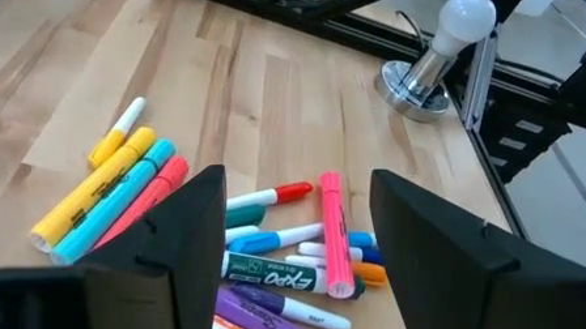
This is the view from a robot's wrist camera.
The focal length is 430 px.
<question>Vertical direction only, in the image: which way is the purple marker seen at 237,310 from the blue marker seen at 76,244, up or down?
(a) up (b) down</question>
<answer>b</answer>
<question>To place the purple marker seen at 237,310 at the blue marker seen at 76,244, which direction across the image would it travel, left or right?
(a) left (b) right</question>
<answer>a</answer>
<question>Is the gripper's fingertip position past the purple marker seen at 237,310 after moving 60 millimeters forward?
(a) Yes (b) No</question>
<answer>b</answer>
